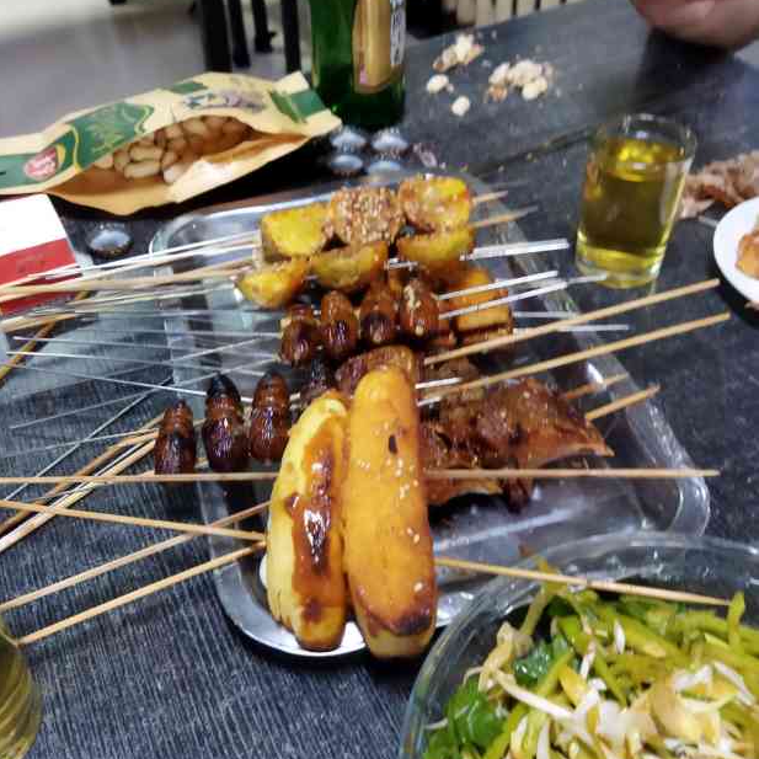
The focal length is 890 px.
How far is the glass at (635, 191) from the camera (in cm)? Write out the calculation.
Edge pixels: (651, 116), (605, 284)
Physical span ≈ 10.3 cm
Span in pixels = √((651 - 605)² + (284 - 116)²) = 174 px
Distance = focal length × physical span / span in pixels = 890 × 10.3 / 174 = 52.7 cm
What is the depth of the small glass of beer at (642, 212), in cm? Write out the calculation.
Edge pixels: (650, 116), (606, 284)
Physical span ≈ 10.3 cm
Span in pixels = √((650 - 606)² + (284 - 116)²) = 174 px
Distance = focal length × physical span / span in pixels = 890 × 10.3 / 174 = 52.7 cm
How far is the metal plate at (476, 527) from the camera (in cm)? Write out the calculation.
Edge pixels: (212, 580), (670, 425)
Physical span ≈ 26.8 cm
Span in pixels = √((670 - 212)² + (580 - 425)²) = 484 px
Distance = focal length × physical span / span in pixels = 890 × 26.8 / 484 = 49.3 cm
